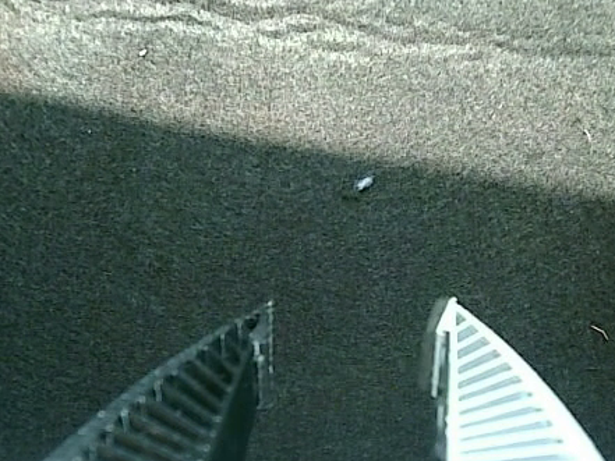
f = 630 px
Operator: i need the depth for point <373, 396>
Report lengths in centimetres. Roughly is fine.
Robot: 23 centimetres
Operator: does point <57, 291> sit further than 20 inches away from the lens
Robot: no
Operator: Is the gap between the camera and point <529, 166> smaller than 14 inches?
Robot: yes
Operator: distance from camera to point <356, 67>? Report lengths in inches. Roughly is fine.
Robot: 9 inches
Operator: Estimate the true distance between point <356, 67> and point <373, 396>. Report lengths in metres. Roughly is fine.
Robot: 0.12 metres
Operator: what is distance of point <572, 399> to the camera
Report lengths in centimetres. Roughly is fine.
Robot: 22 centimetres
